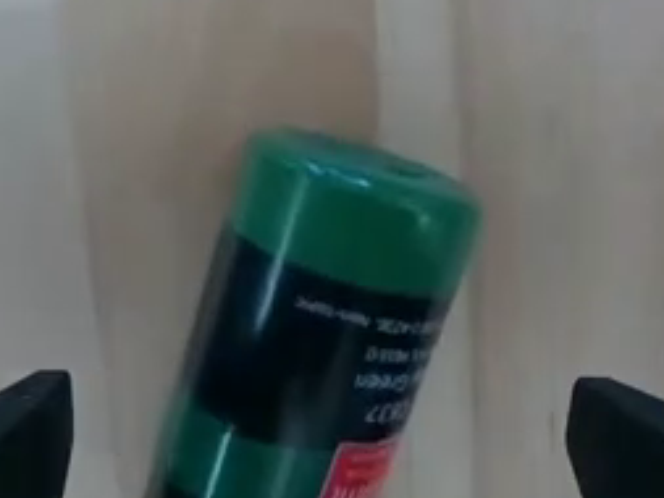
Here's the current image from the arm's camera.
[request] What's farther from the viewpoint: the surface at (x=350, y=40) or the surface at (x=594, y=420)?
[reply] surface at (x=350, y=40)
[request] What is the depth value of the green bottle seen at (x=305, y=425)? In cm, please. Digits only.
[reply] 11.1
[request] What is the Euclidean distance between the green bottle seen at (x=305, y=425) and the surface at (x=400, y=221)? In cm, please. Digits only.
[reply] 2.9
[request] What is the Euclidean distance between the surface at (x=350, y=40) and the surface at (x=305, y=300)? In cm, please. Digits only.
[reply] 4.4
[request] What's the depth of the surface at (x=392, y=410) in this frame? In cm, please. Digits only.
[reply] 11.6
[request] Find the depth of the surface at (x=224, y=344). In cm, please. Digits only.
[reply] 11.2
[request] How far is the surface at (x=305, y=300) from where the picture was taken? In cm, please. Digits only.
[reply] 10.8
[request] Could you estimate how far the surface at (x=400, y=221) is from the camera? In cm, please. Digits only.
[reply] 10.8
